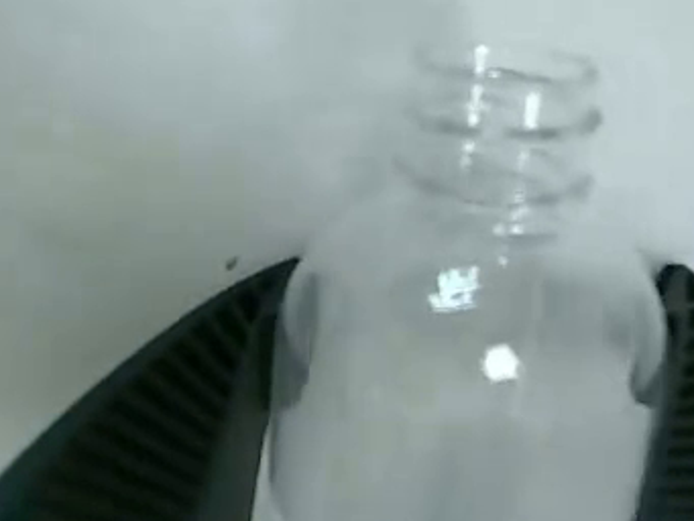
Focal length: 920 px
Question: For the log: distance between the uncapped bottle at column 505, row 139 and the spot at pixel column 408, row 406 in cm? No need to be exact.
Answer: 4 cm

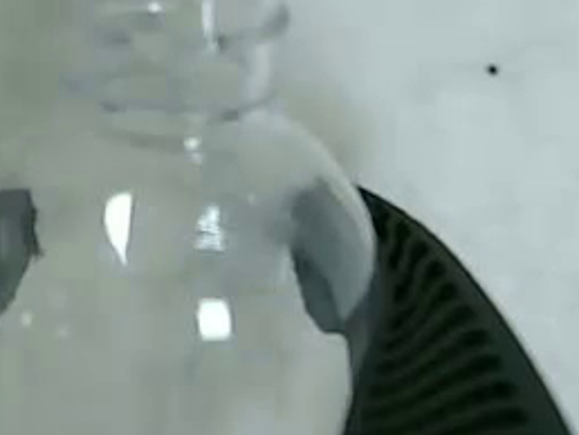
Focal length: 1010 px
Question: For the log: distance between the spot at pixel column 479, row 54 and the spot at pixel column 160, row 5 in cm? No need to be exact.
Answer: 4 cm

